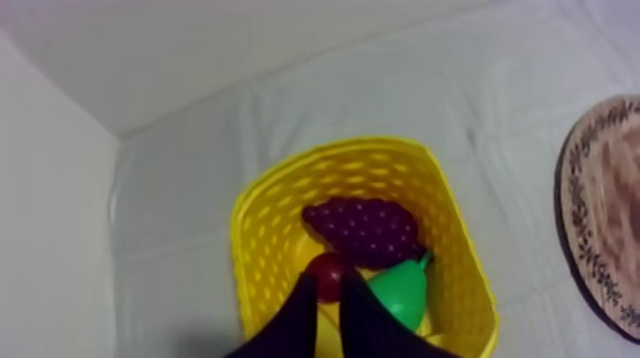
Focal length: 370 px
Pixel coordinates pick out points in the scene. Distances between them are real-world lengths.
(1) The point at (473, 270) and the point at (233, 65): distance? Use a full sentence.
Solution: distance from the point at (473, 270) to the point at (233, 65) is roughly 421 millimetres
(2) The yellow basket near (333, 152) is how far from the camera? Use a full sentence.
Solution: The yellow basket near (333, 152) lies at roughly 334 millimetres from the camera.
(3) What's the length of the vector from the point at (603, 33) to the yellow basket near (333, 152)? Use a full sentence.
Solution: The 3D distance between the point at (603, 33) and the yellow basket near (333, 152) comes to 479 millimetres.
